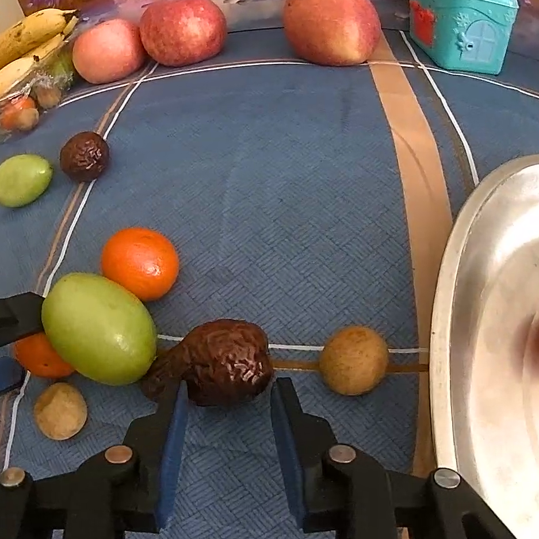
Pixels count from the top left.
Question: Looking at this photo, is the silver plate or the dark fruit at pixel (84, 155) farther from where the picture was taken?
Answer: The dark fruit

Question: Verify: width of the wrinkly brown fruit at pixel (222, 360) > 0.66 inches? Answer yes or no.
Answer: Yes

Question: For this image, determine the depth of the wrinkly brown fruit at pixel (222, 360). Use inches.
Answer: About 4.4 inches

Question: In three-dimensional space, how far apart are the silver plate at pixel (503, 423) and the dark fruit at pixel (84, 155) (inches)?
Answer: About 10.5 inches

